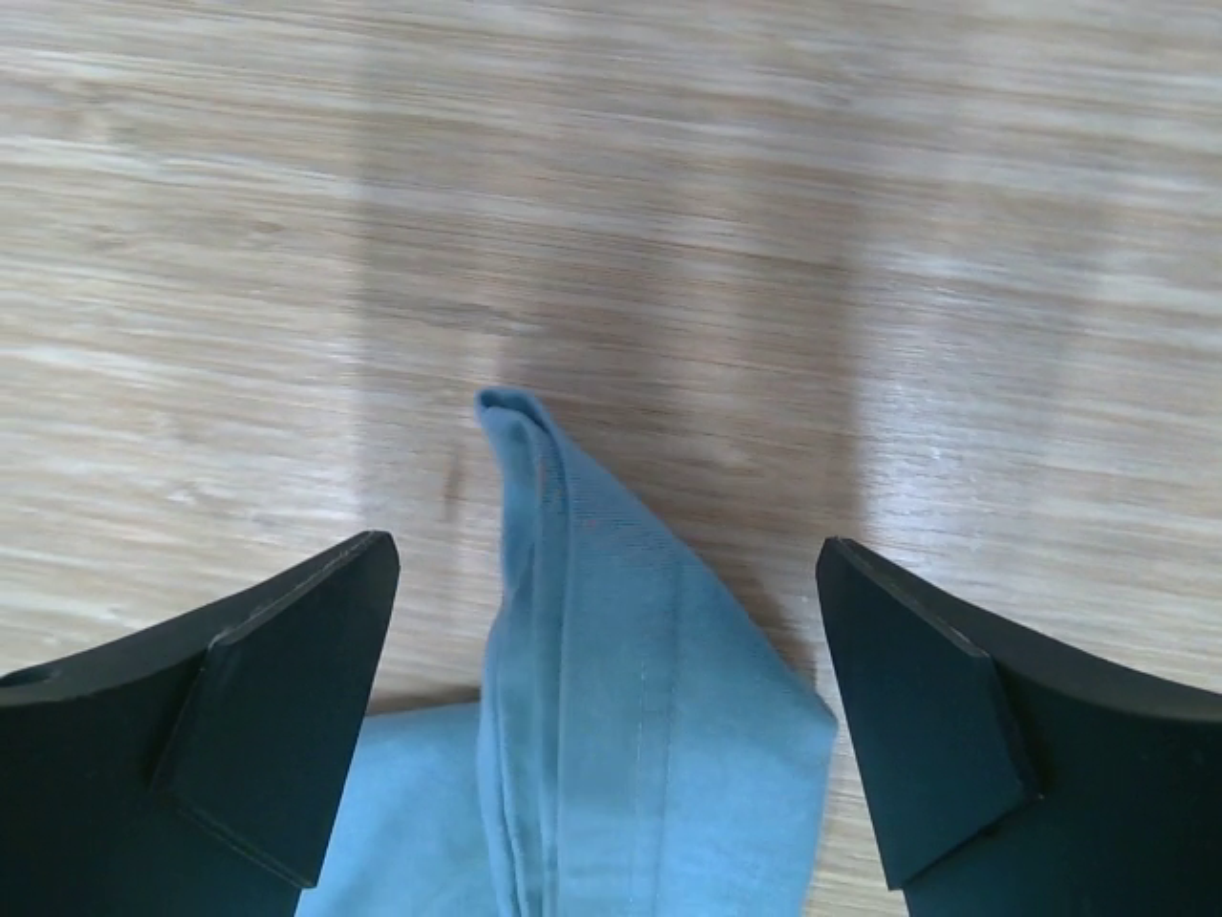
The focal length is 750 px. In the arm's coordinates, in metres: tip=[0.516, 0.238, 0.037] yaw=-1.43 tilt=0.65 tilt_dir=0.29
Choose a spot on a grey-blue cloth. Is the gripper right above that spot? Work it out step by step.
Grey-blue cloth: at (634, 768)
Spot straight below the gripper: (599, 548)
Gap right in the picture ≈ 0.007 m
Gap up in the picture ≈ -0.048 m
Picture right, in the arm's axes = (cos(yaw), sin(yaw)) = (cos(-1.43), sin(-1.43)) = (0.140, -0.990)
Picture up, in the arm's axes = (-sin(yaw), cos(yaw)) = (0.990, 0.140)
Move = gap right × picture right + gap up × picture up = 0.007 × (0.140, -0.990) + (-0.048) × (0.990, 0.140) = (-0.047, -0.014) m
New position = tip + move = (0.516, 0.238) + (-0.047, -0.014) = (0.469, 0.224) m
Distance to move = √((-0.047)² + (-0.014)²) = 0.049 m
Lined up (within 0.02 m)? 0.049 ≥ 0.02, so no
